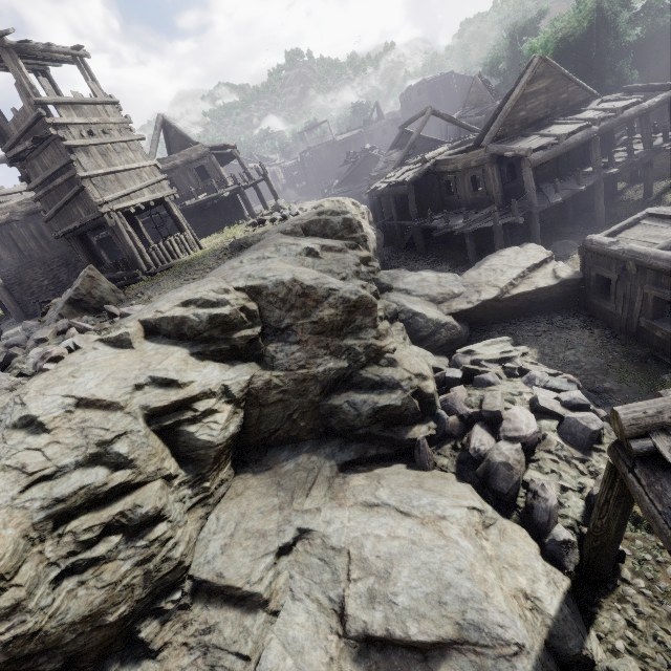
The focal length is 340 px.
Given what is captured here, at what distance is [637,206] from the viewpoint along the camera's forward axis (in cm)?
1942

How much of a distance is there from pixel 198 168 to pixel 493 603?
29.4m

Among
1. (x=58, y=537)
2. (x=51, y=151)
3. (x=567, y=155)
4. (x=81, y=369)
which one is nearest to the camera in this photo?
(x=58, y=537)

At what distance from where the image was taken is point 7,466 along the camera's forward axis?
5.27 m

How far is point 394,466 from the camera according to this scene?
901 cm

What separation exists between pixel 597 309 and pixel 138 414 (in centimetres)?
1503

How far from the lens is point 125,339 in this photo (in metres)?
7.46

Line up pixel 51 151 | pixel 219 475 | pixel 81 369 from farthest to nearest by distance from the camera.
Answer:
pixel 51 151 → pixel 219 475 → pixel 81 369

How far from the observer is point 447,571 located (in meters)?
5.84

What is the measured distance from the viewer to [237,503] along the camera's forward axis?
745 cm

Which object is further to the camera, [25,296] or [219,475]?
[25,296]

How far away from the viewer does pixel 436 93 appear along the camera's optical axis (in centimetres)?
5666

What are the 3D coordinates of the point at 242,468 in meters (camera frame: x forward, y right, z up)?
(8.21, -2.27, -3.25)

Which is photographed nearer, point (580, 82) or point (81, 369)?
point (81, 369)

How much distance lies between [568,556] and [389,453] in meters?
4.21

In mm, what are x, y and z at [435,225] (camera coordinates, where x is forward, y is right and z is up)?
(20453, 6104, 6679)

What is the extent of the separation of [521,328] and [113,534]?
13961 millimetres

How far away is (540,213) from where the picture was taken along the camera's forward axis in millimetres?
19781

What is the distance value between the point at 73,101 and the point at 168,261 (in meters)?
6.26

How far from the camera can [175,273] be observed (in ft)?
41.3

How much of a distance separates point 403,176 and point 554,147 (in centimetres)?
880

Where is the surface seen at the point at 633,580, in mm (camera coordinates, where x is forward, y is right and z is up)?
(6234, 5543, -4549)
